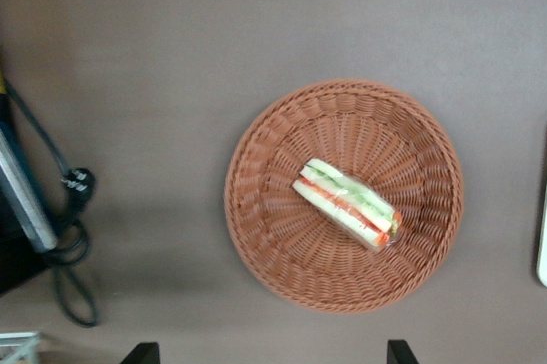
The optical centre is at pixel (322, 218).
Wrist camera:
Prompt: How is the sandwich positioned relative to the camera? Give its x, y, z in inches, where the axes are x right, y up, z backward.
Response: 0.8, 0.9, -17.3

